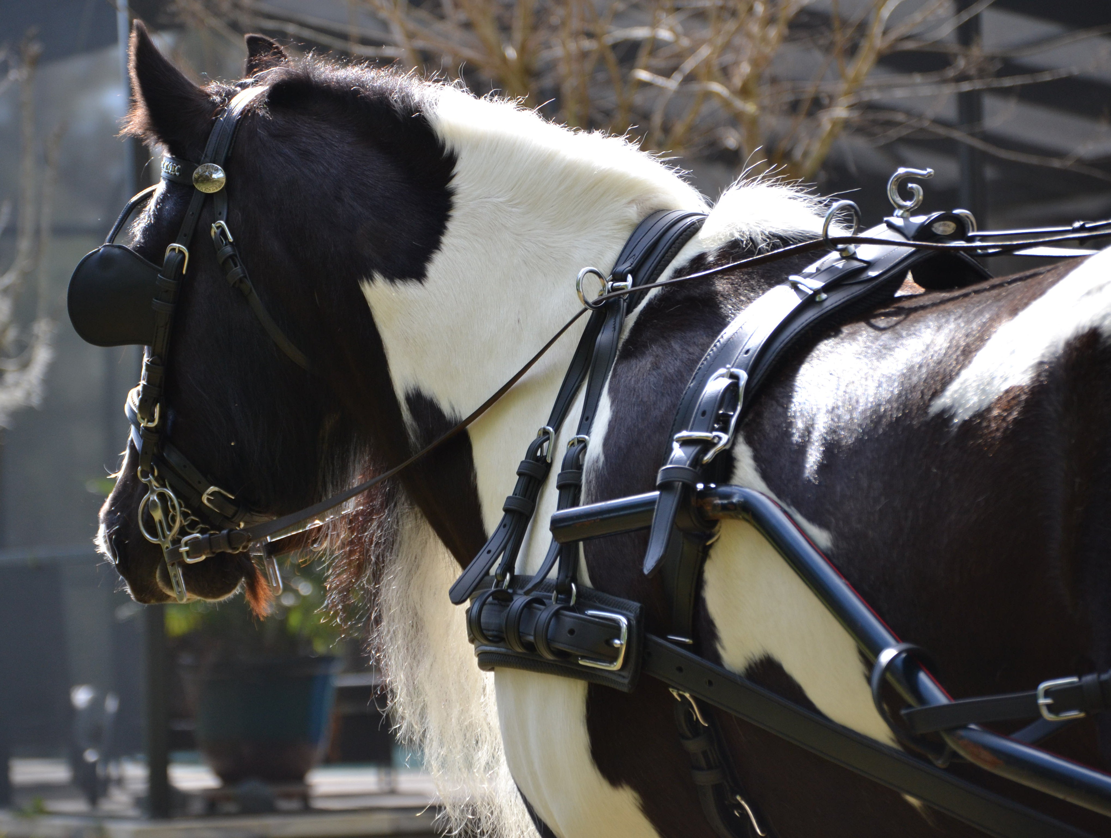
From the camera's viewpoint, the closer of the potted plant and the stitched leather strap at [596, 378] is the stitched leather strap.
The maximum extent of the potted plant is roughly 0.54 meters.
The blue planter has a width of 0.37 meters.
